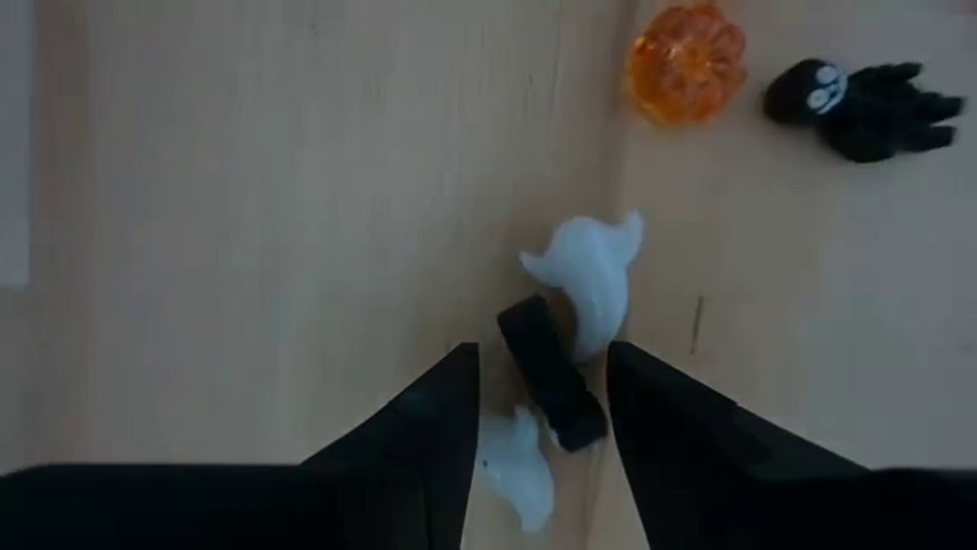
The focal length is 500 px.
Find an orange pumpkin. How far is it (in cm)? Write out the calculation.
Location: (684, 61)
Edge pixels: (645, 30), (727, 103)
Apparent span = √((727 − 645)² + (103 − 30)²) = 110 px
Real span ≈ 2.3 cm
Distance from the camera = focal length × real span / apparent span = 500 × 2.3 / 110 = 10.5 cm
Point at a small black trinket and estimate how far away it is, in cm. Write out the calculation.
Location: (551, 375)
Edge pixels: (514, 304), (588, 445)
Apparent span = √((588 − 514)² + (445 − 304)²) = 159 px
Real span ≈ 3.4 cm
Distance from the camera = focal length × real span / apparent span = 500 × 3.4 / 159 = 10.7 cm
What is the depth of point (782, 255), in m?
0.109
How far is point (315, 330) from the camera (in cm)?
11.4
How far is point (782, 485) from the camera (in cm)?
5.0
